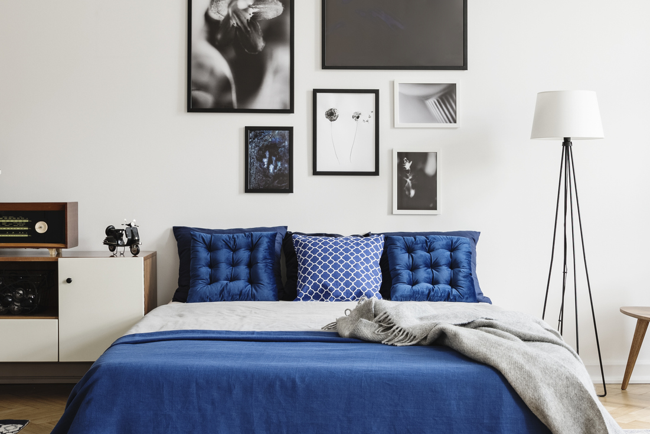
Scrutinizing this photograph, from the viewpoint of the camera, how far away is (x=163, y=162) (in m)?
4.37

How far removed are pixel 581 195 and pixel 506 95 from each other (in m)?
0.73

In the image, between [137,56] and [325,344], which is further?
[137,56]

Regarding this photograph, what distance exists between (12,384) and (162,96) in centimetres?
186

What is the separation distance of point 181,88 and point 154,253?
0.96m

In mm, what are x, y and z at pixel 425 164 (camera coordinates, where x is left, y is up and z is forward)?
(-582, 309, 4385)

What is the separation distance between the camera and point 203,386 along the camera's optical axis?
2.55m

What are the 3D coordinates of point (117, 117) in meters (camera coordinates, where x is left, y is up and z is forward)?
(1.20, 0.58, 4.36)

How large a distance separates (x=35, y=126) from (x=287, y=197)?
1.51 meters

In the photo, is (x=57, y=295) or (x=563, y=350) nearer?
(x=563, y=350)

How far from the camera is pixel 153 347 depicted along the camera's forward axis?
2810 millimetres

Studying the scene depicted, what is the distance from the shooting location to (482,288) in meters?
4.44

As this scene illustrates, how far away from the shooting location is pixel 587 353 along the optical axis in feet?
14.5

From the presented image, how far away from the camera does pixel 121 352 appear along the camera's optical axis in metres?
2.77

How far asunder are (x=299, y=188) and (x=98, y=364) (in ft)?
6.47

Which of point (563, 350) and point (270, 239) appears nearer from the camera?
point (563, 350)

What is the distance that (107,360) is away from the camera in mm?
2666

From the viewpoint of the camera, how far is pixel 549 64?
4.40 metres

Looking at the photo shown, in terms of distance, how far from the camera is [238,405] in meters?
2.54

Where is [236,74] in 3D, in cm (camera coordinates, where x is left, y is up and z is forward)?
(51, 82, 435)

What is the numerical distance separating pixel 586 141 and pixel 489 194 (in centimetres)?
66
